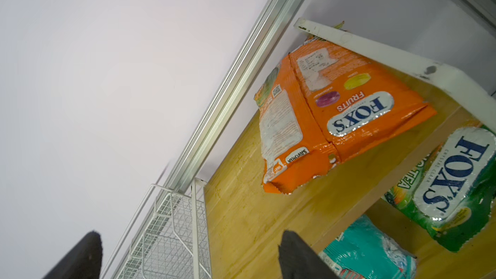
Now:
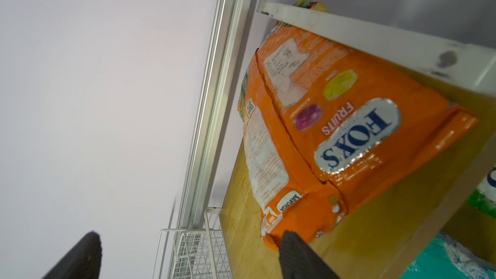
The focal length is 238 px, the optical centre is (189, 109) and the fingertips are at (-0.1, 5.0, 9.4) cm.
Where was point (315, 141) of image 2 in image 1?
[330, 114]
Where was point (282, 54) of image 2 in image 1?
[315, 57]
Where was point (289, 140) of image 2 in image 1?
[309, 112]
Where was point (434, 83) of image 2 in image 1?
[417, 87]
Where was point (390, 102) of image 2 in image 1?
[389, 94]
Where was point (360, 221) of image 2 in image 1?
[343, 178]
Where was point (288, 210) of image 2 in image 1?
[294, 162]
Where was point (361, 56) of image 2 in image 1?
[375, 66]
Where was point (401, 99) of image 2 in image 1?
[396, 93]
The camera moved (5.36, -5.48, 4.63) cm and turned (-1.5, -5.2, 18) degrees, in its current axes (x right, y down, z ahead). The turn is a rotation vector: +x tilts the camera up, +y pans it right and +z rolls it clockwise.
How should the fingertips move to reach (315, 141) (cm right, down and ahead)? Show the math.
Same point in image 1: (330, 114)
Lens distortion: small
With the camera's turn undone = (330, 114) rotated by (1.5, 5.2, -18) degrees = (354, 58)
Parallax in y = 58 − 141 = -83 px
Pixels from centre = 58 − 109 = -51 px
Depth = (focal length × move down − pixels from centre × move ahead) ÷ parallax = (238 × (-5.48) − (-51) × 4.63) ÷ (-83) = (-1304.24 − (-236.13)) ÷ (-83) = -1068.11 ÷ (-83) = 12.9 cm
Right of the camera = (x − centre x) × depth ÷ focal length = (315 − 189) × 12.9 ÷ 238 = 6.8 cm
Down from the camera = (y − centre y) × depth ÷ focal length = (141 − 109) × 12.9 ÷ 238 = 1.7 cm
Offset = (right, down, depth) − fingertips = (6.8, 1.7, 12.9) − (-0.1, 5.0, 9.4) = (6.9, -3.3, 3.5) cm
If I closed now, would that point be between the fingertips? no
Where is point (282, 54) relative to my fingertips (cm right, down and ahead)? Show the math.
Same point in image 1: (315, 57)
Lens distortion: small
With the camera's turn undone = (315, 57) rotated by (1.5, 5.2, -18) degrees = (320, 6)
Parallax in y = 6 − 54 = -48 px
Pixels from centre = 6 − 109 = -103 px
Depth = (focal length × move down − pixels from centre × move ahead) ÷ parallax = (238 × (-5.48) − (-103) × 4.63) ÷ (-48) = (-1304.24 − (-476.89)) ÷ (-48) = -827.35 ÷ (-48) = 17.2 cm
Right of the camera ≈ 6.7 cm
Down from the camera ≈ -3.6 cm
Offset = (right, down, depth) − fingertips = (6.7, -3.6, 17.2) − (-0.1, 5.0, 9.4) = (6.8, -8.6, 7.8) cm
If I closed now, would that point be between the fingertips? no
